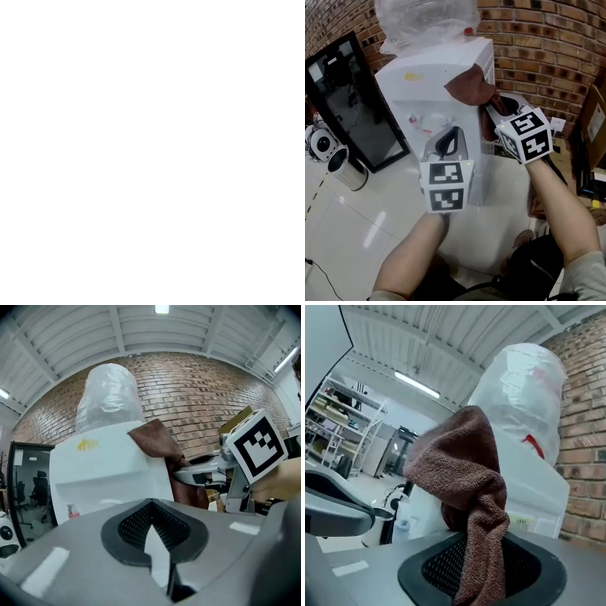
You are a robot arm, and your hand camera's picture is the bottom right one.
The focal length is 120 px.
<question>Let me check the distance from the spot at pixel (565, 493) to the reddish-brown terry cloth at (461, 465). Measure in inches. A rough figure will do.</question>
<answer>I get 10 in.</answer>
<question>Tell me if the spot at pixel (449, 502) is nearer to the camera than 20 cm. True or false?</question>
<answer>True</answer>
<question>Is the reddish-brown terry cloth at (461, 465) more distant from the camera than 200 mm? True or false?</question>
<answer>False</answer>
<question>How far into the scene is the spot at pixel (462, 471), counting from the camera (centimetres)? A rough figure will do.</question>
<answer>Estimated at 9 cm.</answer>
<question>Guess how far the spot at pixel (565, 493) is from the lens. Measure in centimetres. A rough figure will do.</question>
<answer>19 cm from the camera.</answer>
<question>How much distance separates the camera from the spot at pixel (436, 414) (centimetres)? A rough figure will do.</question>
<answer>That's 395 cm.</answer>
